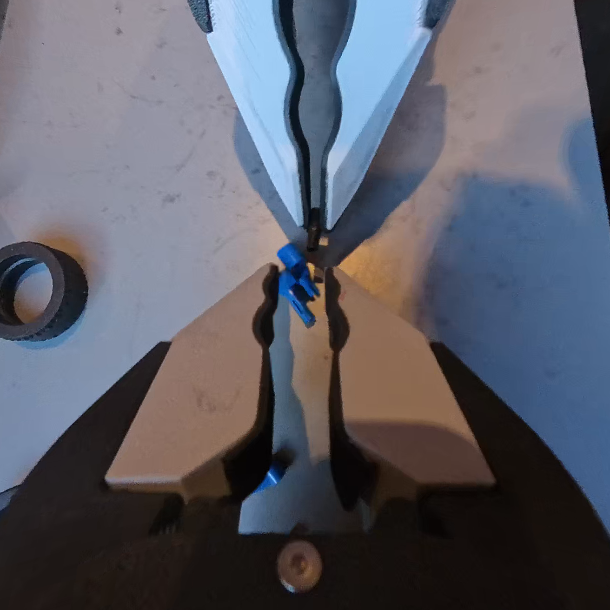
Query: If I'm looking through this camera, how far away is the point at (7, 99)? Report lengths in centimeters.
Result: 18.5 centimeters.
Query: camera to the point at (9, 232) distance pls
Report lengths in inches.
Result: Close to 6.9 inches.
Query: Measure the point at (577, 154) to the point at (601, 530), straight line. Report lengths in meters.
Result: Around 0.156 meters.
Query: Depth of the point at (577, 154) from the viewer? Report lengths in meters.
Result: Its depth is about 0.157 meters.
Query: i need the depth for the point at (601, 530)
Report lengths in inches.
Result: 2.3 inches or so.
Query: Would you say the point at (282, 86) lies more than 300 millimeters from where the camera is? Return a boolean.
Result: false
